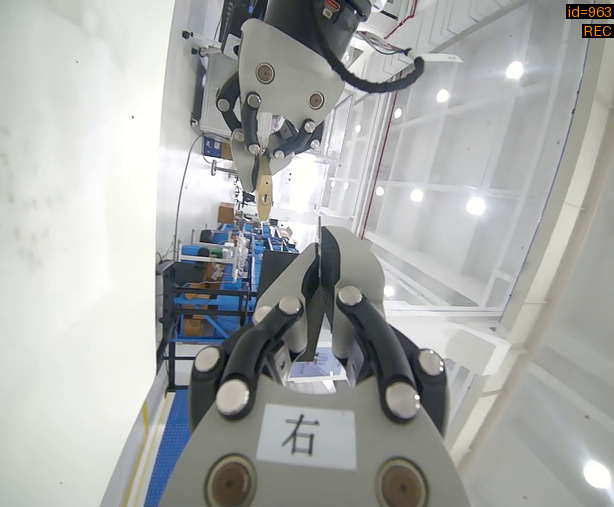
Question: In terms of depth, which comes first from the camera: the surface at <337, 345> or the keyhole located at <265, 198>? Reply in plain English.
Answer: The surface at <337, 345> is closer to the camera.

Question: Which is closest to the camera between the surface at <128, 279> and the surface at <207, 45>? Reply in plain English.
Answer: The closer one is the surface at <128, 279>.

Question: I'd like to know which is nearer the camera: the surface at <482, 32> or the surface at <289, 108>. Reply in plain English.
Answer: The surface at <289, 108> sits closer.

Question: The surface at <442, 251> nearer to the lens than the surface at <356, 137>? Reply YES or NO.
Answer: YES

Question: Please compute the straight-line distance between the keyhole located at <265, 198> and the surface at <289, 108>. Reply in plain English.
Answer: About 0.07m.

